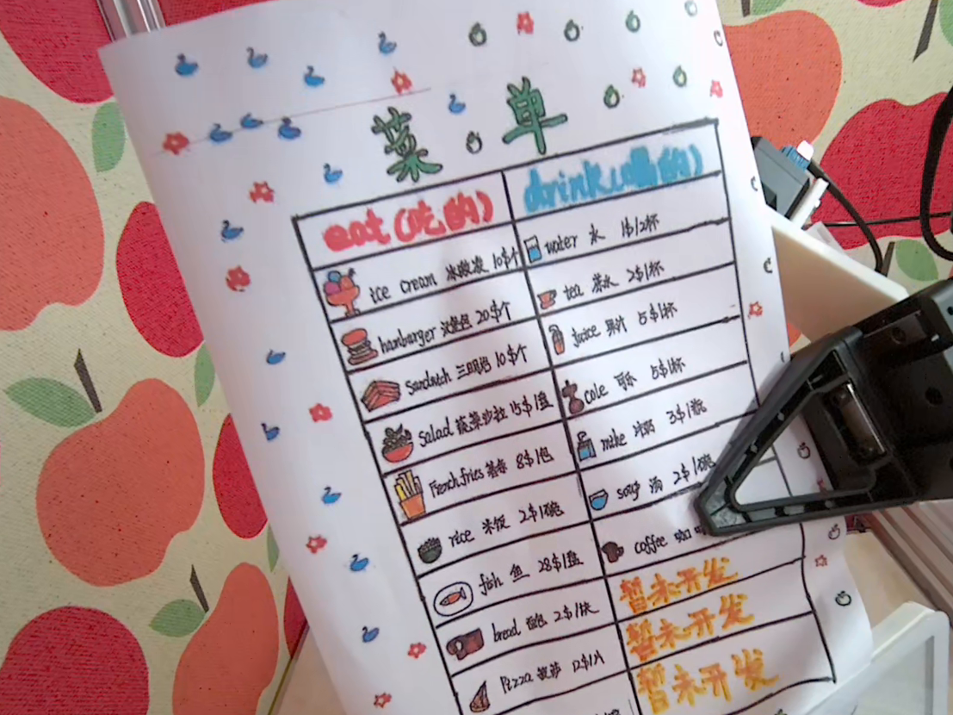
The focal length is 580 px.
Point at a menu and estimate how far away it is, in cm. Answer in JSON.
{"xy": [448, 168], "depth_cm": 16.9}
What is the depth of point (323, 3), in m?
0.156
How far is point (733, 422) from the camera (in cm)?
20.2
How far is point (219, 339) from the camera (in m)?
0.166
